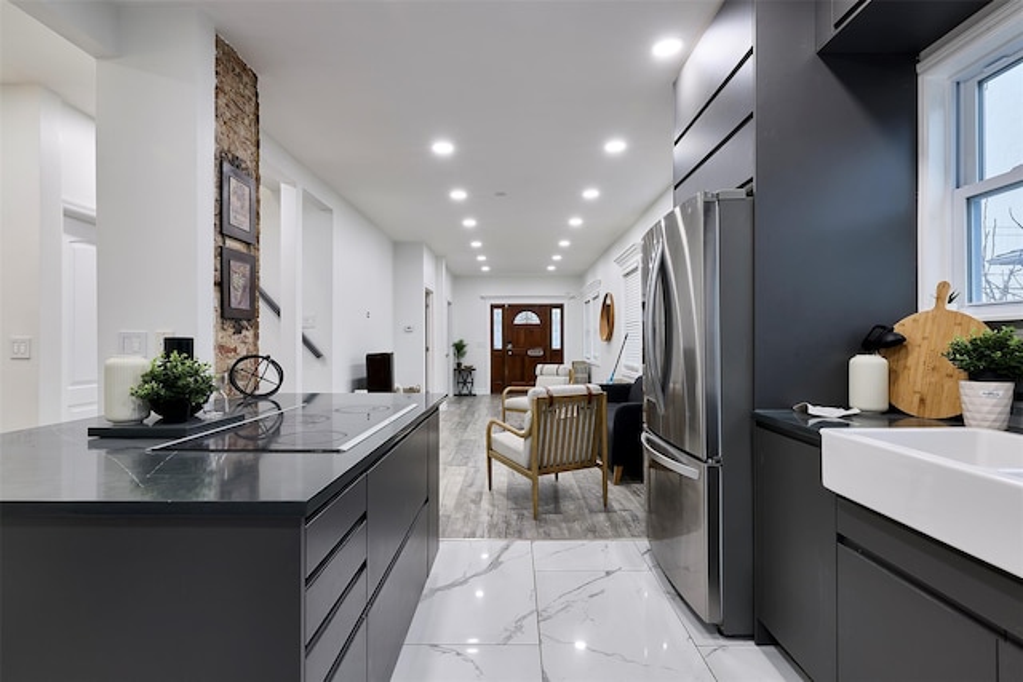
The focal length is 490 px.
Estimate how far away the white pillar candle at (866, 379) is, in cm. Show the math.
Edge pixels: (868, 353), (868, 412)
True size ≈ 20.8 cm
Apparent size = 412 - 353 = 59 px
Depth = focal length * true size / apparent size = 490 * 20.8 / 59 = 172.7 cm
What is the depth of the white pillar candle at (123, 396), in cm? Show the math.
Edge pixels: (126, 355), (126, 423)
True size ≈ 20.6 cm
Apparent size = 423 - 355 = 68 px
Depth = focal length * true size / apparent size = 490 * 20.6 / 68 = 148.4 cm
